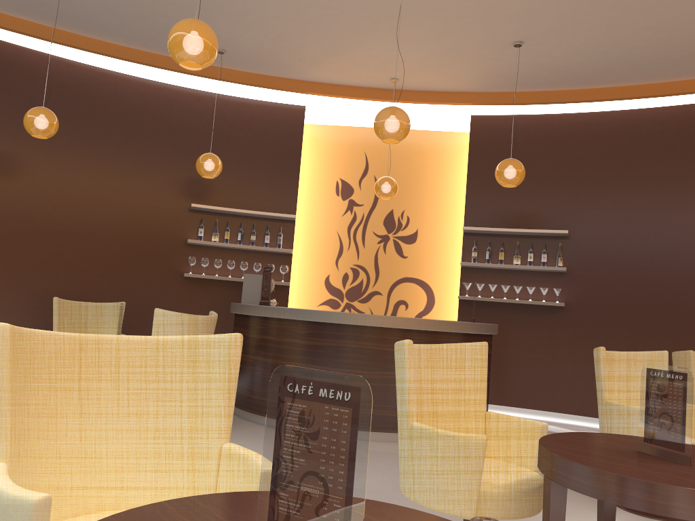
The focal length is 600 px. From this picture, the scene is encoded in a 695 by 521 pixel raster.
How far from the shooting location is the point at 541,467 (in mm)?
2203

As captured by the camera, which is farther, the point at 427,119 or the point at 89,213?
the point at 427,119

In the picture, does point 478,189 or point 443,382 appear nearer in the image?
point 443,382

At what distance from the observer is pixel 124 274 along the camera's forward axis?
7.34 meters

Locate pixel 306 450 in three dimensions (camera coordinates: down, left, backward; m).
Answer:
(0.33, 0.07, -1.03)

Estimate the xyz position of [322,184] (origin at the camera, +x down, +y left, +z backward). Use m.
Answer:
(-1.10, 0.36, -8.75)

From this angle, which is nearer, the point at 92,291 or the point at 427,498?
the point at 427,498

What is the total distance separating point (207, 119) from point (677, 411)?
6820mm

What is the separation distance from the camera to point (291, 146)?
26.3 ft

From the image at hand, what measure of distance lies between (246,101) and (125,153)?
168 centimetres

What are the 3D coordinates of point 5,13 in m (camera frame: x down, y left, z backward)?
(-2.66, 3.68, -6.47)

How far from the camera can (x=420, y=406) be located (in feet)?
9.47

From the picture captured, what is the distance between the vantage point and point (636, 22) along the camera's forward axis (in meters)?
5.61

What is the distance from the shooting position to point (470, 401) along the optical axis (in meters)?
3.00

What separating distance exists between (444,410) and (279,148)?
5655mm

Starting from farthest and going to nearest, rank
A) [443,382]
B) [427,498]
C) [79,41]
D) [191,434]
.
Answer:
1. [79,41]
2. [443,382]
3. [427,498]
4. [191,434]

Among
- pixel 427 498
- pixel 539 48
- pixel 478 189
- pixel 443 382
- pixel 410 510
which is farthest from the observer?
pixel 478 189

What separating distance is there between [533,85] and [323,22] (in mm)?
2780

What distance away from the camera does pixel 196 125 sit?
25.4ft

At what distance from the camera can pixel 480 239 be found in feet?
25.3

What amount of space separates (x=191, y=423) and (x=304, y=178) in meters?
7.08

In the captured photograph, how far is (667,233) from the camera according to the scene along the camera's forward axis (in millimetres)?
6903

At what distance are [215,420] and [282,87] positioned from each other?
638 cm
